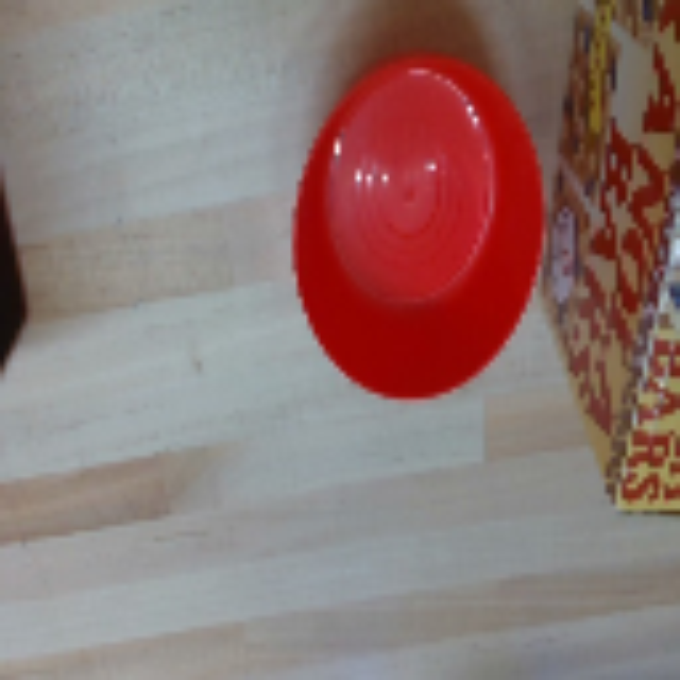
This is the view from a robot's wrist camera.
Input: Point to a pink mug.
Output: I don't see a pink mug.
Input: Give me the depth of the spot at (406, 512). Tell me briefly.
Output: Close to 15.1 inches.
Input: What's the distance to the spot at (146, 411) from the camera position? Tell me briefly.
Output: Roughly 14.1 inches from the viewpoint.
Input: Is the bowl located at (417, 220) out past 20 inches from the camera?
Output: no
